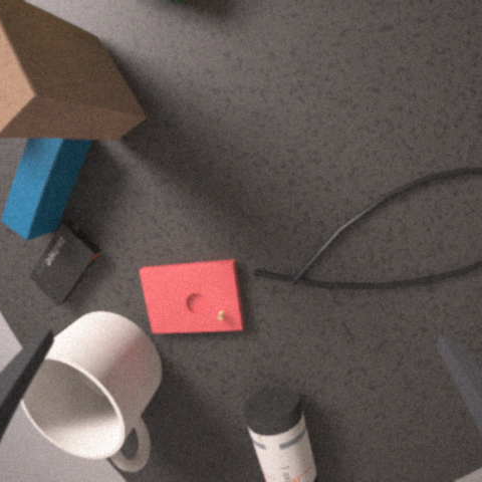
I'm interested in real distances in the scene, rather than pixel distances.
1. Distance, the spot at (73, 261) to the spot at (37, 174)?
About 7.5 centimetres
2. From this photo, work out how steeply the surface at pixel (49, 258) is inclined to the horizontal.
About 0 degrees
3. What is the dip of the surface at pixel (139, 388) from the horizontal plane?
About 90 degrees
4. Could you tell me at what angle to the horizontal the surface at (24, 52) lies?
About 90 degrees
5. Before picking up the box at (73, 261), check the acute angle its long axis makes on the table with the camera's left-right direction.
About 48 degrees
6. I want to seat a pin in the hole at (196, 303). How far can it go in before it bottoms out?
About 0.3 centimetres
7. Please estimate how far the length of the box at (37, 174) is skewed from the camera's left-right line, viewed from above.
About 61 degrees
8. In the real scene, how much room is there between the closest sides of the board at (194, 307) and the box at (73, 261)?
About 3.6 centimetres
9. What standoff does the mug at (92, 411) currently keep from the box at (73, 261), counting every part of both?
About 1.9 centimetres
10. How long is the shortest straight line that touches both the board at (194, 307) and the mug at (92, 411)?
About 1.1 centimetres
